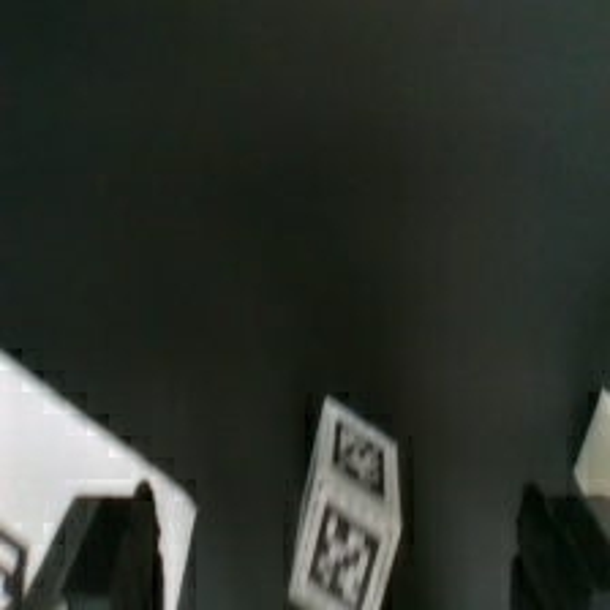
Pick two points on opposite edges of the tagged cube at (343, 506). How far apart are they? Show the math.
Actual size ~ 3.2 cm
Opposite edges: (304, 500), (398, 516)
Size in the image = sqrt((398 - 304)**2 + (516 - 500)**2) = 95 px
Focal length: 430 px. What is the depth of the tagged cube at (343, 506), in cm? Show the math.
Distance from the camera = focal length * actual size / size in the image = 430 * 3.2 / 95 = 14.5 cm
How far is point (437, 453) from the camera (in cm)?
17.3
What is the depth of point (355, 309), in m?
0.167
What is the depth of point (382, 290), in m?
0.164
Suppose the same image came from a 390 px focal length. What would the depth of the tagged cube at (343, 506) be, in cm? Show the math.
Distance from the camera = focal length * actual size / size in the image = 390 * 3.2 / 95 = 13.1 cm
